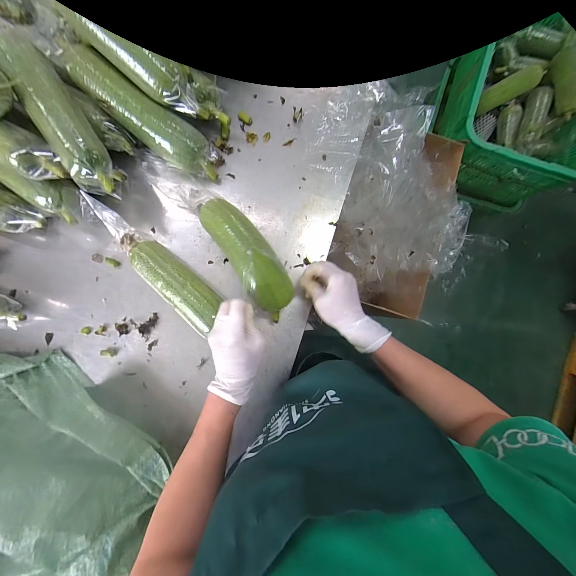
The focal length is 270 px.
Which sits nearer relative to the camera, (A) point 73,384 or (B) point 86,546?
(B) point 86,546

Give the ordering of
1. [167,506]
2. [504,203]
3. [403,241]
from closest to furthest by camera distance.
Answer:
[167,506], [403,241], [504,203]

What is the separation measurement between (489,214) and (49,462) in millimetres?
1390

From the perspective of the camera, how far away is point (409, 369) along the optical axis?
14.34 inches

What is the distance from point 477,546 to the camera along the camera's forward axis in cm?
15.2

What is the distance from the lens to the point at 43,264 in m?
0.469

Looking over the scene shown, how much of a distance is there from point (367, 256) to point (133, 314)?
0.542 meters

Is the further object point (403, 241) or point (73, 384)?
point (403, 241)

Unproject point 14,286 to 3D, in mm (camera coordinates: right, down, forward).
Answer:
(-473, -2, 462)

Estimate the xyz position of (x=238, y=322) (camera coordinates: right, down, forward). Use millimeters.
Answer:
(-63, 44, 342)

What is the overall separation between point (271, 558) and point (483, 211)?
122.6cm

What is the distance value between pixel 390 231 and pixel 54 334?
0.747 meters

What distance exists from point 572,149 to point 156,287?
120.6 centimetres

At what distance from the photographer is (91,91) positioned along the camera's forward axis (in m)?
0.383

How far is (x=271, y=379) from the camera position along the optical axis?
17.73 inches

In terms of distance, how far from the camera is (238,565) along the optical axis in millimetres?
181

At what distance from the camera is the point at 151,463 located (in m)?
0.386

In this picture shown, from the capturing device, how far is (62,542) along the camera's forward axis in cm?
36.4

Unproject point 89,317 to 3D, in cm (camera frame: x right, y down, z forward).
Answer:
(-33.9, 5.0, 45.7)

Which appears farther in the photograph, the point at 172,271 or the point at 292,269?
the point at 292,269

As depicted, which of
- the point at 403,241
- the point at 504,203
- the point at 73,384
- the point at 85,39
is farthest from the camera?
the point at 504,203

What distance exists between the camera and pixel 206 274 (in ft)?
1.518

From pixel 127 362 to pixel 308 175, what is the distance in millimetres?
448
